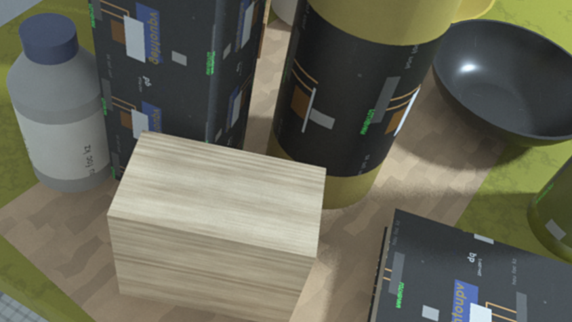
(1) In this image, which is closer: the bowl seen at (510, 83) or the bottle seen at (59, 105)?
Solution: The bottle
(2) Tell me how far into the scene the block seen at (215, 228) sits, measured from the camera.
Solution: 27.2 centimetres
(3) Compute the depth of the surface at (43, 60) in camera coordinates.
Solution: 30.0 centimetres
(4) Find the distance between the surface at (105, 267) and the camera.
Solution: 34.5 centimetres
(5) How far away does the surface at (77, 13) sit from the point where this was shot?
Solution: 49.3 centimetres
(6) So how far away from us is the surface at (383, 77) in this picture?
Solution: 30.0 centimetres
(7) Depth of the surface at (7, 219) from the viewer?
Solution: 35.4 centimetres
